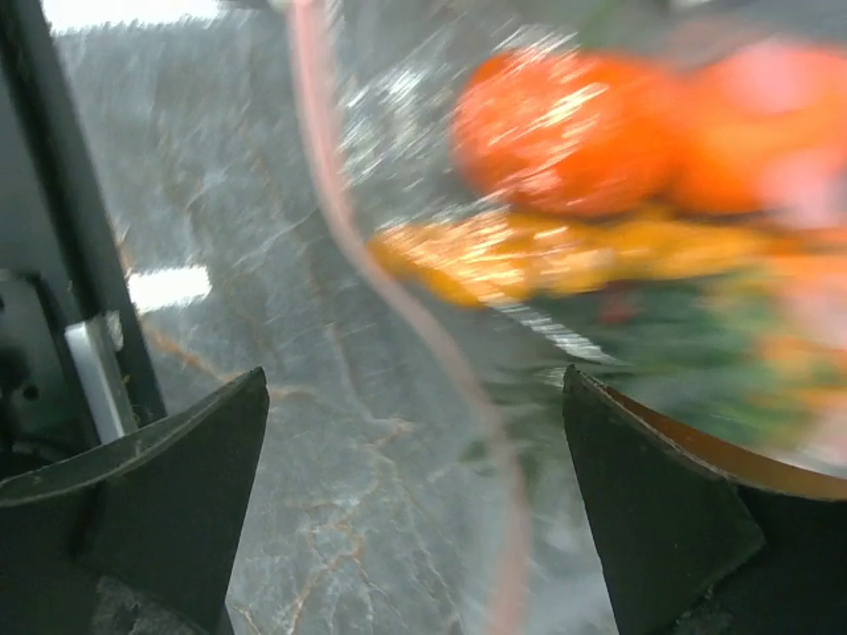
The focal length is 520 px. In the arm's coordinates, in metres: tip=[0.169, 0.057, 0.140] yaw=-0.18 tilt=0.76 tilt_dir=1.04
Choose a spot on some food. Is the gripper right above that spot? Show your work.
Food: at (563, 132)
Where the gripper would land: (342, 323)
Gap right in the picture ≈ 0.067 m
Gap up in the picture ≈ 0.080 m
Picture right, in the arm's axes = (cos(yaw), sin(yaw)) = (cos(-0.18), sin(-0.18)) = (0.984, -0.179)
Picture up, in the arm's axes = (-sin(yaw), cos(yaw)) = (0.179, 0.984)
Move = gap right × picture right + gap up × picture up = 0.067 × (0.984, -0.179) + 0.080 × (0.179, 0.984) = (0.080, 0.067) m
Target = tip + move = (0.169, 0.057) + (0.080, 0.067) = (0.249, 0.124) m
Distance to move = √(0.080² + 0.067²) = 0.104 m
Lined up (within 0.02 m)? 0.104 ≥ 0.02, so no
